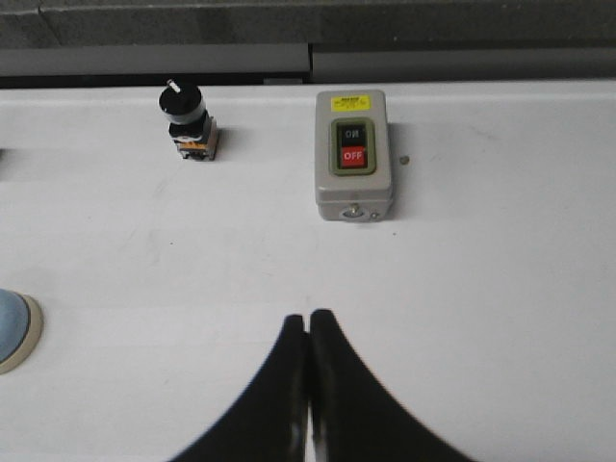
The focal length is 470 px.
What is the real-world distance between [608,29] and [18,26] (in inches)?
19.31

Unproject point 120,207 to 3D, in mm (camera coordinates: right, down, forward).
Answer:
(-159, -11, 412)

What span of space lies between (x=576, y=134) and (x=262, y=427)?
1.434 ft

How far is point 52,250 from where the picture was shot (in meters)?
0.395

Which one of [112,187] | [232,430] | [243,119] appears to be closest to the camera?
[232,430]

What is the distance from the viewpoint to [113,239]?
0.397 m

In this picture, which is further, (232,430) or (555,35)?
(555,35)

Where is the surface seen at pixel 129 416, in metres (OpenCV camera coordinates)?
(-0.120, 0.135, 0.328)

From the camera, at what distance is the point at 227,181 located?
0.418 m

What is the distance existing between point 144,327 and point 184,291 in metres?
0.039

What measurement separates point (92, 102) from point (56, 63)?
5.1 cm

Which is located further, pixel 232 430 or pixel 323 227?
pixel 323 227

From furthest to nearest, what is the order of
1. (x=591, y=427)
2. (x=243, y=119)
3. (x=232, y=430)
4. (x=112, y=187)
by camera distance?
(x=243, y=119) > (x=112, y=187) > (x=591, y=427) > (x=232, y=430)

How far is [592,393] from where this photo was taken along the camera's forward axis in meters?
0.314

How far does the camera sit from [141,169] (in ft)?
1.409

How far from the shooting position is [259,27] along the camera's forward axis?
1.312ft

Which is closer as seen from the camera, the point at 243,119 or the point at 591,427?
the point at 591,427

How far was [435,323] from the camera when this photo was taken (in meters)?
0.344

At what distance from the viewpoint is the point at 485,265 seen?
14.31 inches

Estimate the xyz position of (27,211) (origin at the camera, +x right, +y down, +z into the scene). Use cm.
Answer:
(-24.1, -0.7, 41.5)

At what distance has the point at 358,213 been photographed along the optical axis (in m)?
0.374

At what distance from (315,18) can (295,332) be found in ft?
1.137

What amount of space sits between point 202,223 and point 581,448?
311 mm
